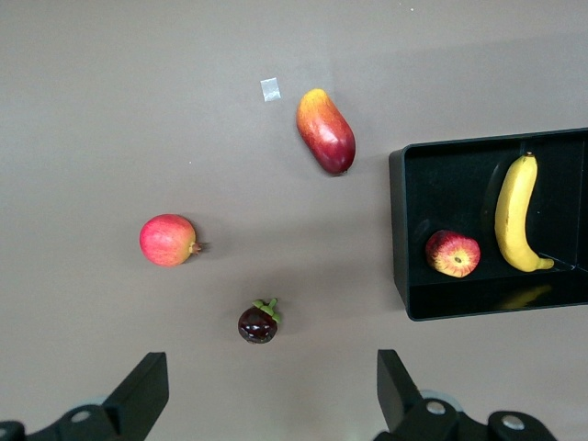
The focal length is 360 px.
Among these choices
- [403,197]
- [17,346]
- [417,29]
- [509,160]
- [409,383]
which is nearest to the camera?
[409,383]

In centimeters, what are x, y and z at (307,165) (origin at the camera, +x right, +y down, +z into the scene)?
(1.6, -8.9, 54.1)

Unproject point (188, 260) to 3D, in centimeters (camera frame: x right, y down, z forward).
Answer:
(-17.3, 5.8, 57.0)

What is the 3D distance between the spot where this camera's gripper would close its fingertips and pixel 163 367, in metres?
0.048

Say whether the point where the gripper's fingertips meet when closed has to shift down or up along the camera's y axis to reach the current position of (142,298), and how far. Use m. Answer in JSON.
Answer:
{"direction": "down", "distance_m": 0.059}

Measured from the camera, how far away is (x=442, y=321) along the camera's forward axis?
23.55 inches

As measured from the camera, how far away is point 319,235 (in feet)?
1.849

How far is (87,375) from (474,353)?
671 mm

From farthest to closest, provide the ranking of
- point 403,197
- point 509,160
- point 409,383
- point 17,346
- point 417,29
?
point 17,346 → point 509,160 → point 417,29 → point 403,197 → point 409,383

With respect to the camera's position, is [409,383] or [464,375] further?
[464,375]

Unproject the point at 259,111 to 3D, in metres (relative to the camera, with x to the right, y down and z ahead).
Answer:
(-0.055, -0.166, 0.524)

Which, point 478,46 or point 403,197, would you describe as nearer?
point 403,197

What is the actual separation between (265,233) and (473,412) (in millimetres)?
493

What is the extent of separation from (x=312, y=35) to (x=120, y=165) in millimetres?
343

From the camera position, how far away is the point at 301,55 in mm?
509

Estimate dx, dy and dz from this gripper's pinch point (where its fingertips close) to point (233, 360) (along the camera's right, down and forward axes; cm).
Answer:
(-9.8, 17.1, 44.4)

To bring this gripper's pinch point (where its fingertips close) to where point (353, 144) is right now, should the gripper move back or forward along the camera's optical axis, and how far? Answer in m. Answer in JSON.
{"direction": "forward", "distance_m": 0.332}

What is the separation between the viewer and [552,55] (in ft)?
1.682

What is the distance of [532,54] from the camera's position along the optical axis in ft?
1.680

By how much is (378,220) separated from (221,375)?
1.235 ft

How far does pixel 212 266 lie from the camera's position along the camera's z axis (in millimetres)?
572

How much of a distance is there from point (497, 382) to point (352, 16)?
647 mm

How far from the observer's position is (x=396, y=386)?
0.120 m

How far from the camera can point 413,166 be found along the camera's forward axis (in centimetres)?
54.3

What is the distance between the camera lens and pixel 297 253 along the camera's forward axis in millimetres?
569

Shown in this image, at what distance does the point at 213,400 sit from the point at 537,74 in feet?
2.416

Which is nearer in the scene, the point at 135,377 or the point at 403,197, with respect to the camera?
the point at 135,377
